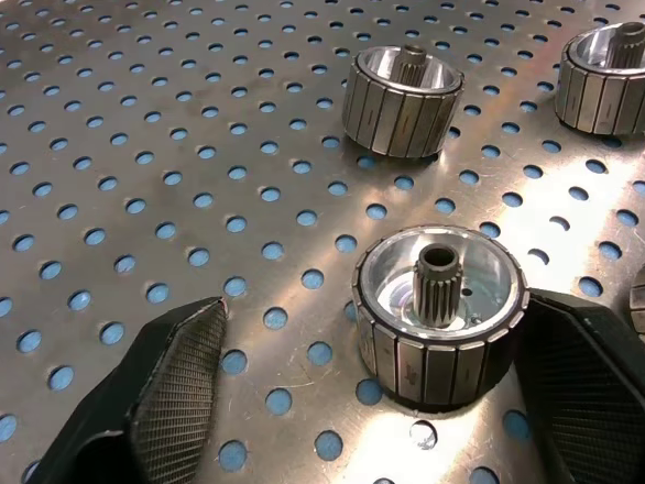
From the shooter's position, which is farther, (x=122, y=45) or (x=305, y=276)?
(x=122, y=45)

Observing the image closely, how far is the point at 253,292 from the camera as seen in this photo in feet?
0.380

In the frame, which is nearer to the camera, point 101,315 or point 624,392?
point 624,392

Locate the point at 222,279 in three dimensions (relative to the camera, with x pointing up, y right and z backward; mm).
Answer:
(-10, -27, -118)

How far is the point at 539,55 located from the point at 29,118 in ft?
0.658

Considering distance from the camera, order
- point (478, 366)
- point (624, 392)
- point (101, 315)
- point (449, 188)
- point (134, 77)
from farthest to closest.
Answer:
point (134, 77)
point (449, 188)
point (101, 315)
point (478, 366)
point (624, 392)

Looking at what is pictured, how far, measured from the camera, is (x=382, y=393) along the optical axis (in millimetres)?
99

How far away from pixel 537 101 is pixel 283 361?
0.131 m

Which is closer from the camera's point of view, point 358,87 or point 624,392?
point 624,392

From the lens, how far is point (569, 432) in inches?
3.00

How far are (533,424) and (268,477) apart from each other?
5.8 cm

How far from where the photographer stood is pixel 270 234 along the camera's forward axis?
0.415 ft

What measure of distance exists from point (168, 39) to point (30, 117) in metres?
0.066

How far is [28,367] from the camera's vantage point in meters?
0.105

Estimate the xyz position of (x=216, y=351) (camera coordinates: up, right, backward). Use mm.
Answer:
(-25, -25, -100)

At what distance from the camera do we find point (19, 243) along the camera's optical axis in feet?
0.420

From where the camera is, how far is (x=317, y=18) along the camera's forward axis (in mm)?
195

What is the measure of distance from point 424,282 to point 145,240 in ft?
0.273

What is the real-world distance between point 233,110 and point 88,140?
0.170 ft

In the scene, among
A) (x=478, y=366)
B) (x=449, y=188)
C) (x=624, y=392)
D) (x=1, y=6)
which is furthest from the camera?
(x=1, y=6)

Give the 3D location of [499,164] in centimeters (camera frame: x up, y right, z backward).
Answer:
(2.5, 5.8, -14.1)

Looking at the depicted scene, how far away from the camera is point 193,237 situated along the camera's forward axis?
0.127m

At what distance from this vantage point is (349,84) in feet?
0.449
